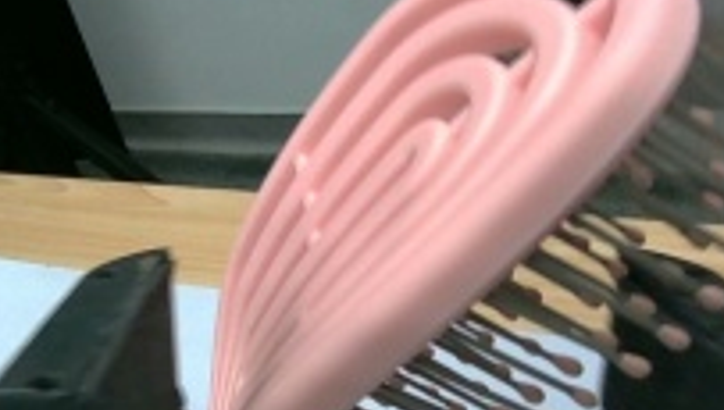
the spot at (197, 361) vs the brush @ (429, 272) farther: the spot at (197, 361)
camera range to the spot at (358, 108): 124mm
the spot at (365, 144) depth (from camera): 117mm
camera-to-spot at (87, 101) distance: 1577mm
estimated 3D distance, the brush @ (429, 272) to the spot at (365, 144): 47mm
